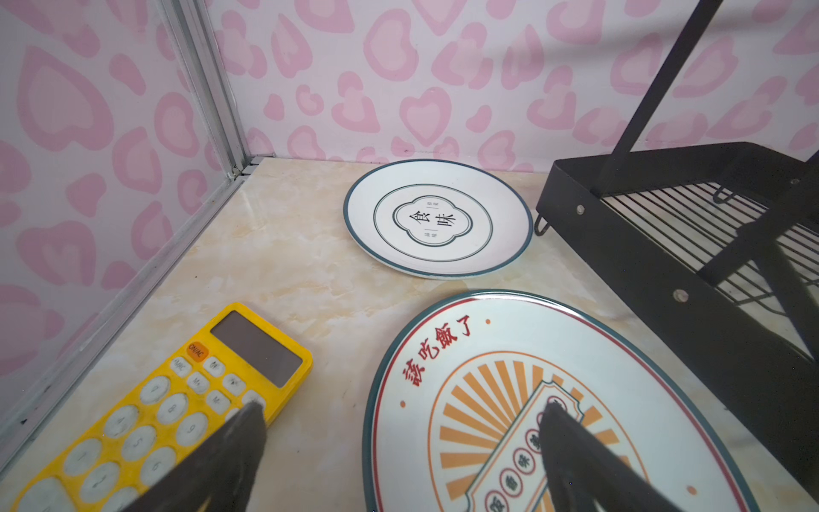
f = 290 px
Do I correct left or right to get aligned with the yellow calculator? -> With the gripper as reference, the yellow calculator sits to the left.
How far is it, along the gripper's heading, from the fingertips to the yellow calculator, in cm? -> The gripper's remaining advance to be level with the yellow calculator is 8.0 centimeters.
